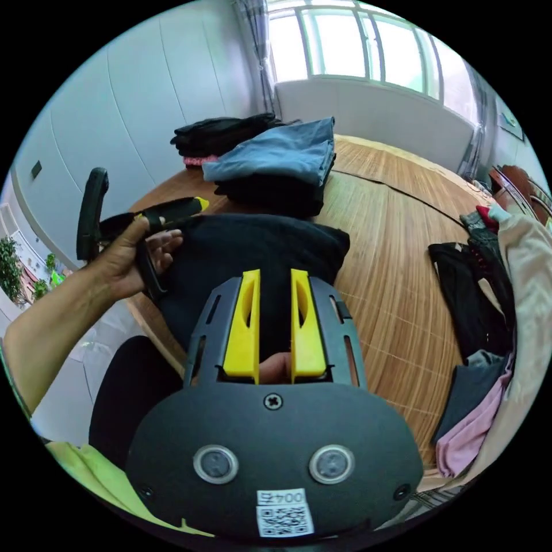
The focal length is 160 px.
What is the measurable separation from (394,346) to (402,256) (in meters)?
0.234

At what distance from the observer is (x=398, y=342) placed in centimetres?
23.9

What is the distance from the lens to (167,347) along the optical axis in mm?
285

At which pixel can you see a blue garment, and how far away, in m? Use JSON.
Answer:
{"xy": [282, 152], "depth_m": 0.407}

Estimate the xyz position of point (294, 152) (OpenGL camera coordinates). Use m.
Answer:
(0.053, 0.389, -0.396)

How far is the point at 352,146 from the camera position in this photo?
2.668 ft

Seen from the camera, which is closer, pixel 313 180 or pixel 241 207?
pixel 313 180

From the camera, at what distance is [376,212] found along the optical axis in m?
0.426

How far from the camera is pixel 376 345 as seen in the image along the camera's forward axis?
0.244 m

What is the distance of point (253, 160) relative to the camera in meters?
0.363

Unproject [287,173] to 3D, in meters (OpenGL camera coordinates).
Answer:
(0.025, 0.250, -0.325)

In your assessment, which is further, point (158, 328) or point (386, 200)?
point (386, 200)

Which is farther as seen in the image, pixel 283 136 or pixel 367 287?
pixel 283 136

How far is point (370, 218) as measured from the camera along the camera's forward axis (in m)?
0.414

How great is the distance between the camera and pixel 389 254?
1.124ft

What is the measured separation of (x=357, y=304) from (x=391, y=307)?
7.7 cm

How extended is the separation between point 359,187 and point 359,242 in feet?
1.045

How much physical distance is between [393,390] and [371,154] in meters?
1.208

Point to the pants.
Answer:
(253, 247)
